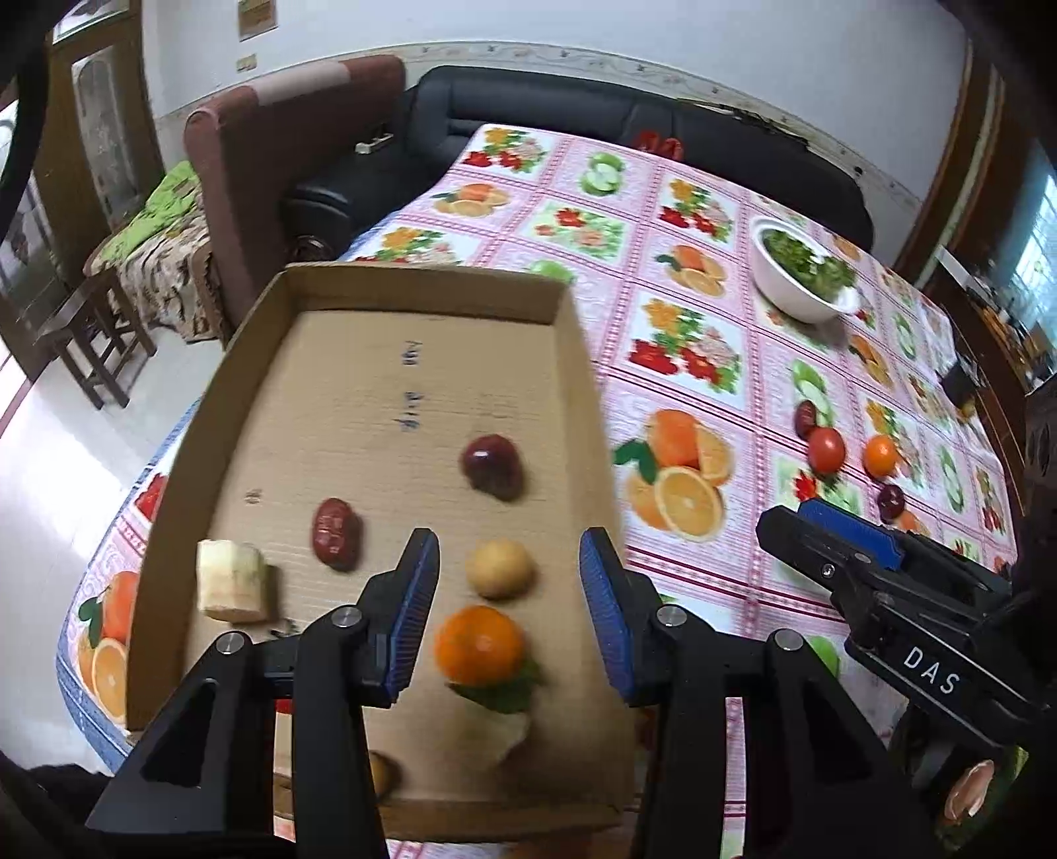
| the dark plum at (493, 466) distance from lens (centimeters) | 18.8 |
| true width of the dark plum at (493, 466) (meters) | 0.028 |
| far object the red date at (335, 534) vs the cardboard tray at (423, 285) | cardboard tray |
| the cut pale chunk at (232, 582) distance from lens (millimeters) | 131 |
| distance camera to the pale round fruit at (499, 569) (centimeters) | 15.7 |
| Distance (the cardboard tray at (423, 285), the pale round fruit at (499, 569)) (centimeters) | 19.2 |
